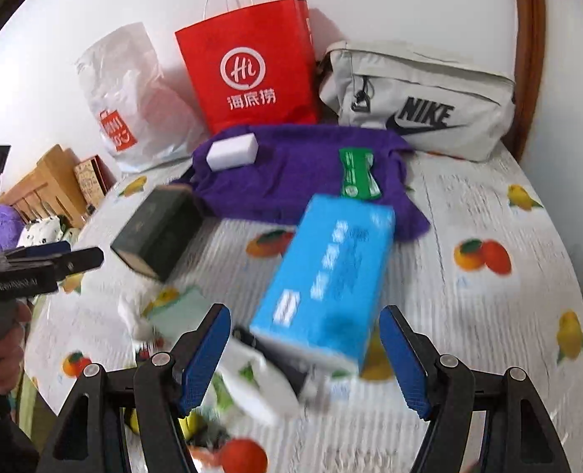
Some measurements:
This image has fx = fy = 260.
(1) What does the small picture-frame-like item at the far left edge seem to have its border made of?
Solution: Its border seems to be made of wood.
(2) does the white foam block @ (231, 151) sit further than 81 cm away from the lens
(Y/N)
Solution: N
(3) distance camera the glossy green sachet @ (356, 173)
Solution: about 36.0 cm
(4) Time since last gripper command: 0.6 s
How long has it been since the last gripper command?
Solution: It has been 0.6 s since the last gripper command.
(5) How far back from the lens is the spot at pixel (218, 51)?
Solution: about 36.0 cm
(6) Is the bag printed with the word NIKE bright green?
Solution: No, that bag is a pale, whitish colour.
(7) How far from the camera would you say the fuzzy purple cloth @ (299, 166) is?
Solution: about 40.4 cm
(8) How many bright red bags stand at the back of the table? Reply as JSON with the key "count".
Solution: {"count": 1}
